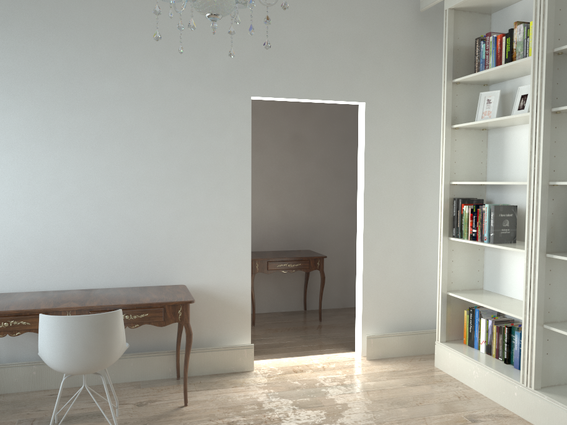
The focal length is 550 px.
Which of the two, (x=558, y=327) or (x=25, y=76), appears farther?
(x=25, y=76)

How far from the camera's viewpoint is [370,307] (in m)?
4.37

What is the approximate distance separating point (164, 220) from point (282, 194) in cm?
211

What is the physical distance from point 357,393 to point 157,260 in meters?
1.64

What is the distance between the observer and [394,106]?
14.2 feet

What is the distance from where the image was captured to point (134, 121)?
12.4 feet

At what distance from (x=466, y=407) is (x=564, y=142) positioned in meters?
1.69

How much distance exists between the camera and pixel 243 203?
4.03 meters

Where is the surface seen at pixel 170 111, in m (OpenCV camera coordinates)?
(-0.79, -0.70, 3.84)

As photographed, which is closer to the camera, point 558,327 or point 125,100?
point 558,327

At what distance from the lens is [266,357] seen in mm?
4318

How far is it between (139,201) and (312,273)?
8.54 feet

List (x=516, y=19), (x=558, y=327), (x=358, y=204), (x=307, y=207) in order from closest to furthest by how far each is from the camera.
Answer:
(x=558, y=327) < (x=516, y=19) < (x=358, y=204) < (x=307, y=207)

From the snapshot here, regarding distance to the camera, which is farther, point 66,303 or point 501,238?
point 501,238

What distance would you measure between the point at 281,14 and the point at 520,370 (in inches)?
114

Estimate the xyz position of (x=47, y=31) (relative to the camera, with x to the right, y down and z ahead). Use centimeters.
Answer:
(-154, -118, 360)

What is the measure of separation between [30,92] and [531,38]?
3.19m

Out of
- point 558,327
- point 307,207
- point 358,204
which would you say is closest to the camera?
point 558,327

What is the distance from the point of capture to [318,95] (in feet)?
13.6

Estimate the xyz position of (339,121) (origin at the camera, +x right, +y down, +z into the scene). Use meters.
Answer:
(0.61, -0.99, 5.94)

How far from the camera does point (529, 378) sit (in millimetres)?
3176

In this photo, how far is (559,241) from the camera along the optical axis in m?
3.17

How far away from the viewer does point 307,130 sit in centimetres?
584
